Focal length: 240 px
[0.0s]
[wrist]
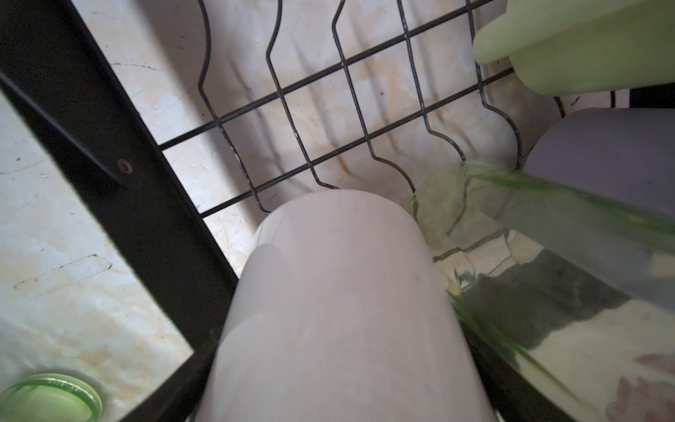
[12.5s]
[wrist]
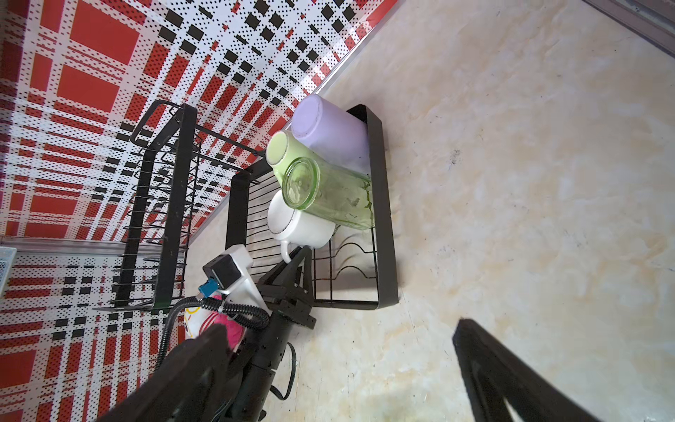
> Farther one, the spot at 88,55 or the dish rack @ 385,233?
the spot at 88,55
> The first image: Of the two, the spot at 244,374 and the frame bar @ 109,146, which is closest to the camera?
the spot at 244,374
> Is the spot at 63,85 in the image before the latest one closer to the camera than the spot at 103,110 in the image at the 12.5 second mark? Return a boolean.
true
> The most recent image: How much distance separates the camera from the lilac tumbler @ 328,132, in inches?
~12.2 inches
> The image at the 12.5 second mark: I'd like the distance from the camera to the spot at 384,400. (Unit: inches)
~13.3 inches
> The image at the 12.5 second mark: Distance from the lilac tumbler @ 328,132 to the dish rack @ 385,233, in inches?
~6.0 inches
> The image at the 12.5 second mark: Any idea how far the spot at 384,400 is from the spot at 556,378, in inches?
~8.2 inches
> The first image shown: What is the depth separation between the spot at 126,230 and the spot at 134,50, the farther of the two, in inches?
~1.3 inches
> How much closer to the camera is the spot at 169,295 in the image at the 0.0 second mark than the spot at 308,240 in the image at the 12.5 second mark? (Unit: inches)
11.3 inches
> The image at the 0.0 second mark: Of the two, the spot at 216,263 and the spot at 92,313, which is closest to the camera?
the spot at 216,263
